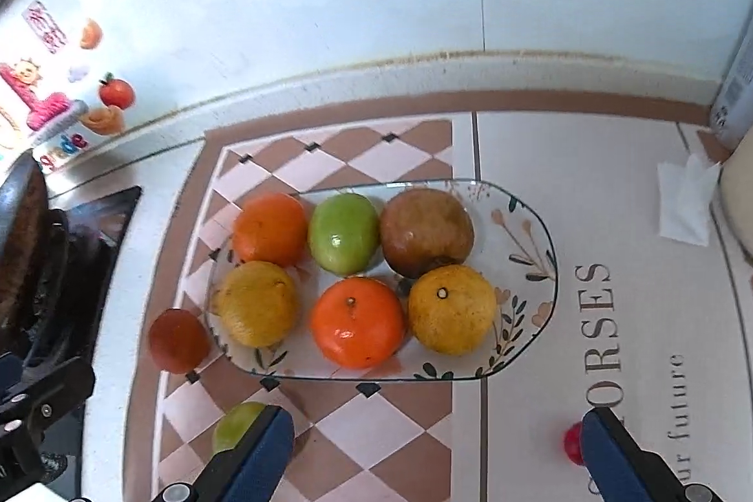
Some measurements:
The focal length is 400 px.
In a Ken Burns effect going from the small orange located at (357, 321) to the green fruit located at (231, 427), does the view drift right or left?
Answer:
left
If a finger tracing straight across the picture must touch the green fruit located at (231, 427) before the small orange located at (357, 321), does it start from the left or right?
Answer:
left
